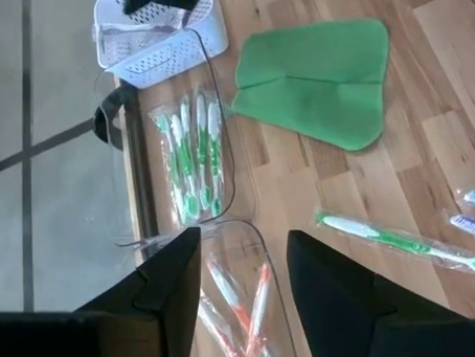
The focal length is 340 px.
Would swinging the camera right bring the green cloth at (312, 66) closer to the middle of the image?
yes

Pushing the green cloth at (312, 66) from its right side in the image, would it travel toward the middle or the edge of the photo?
the middle

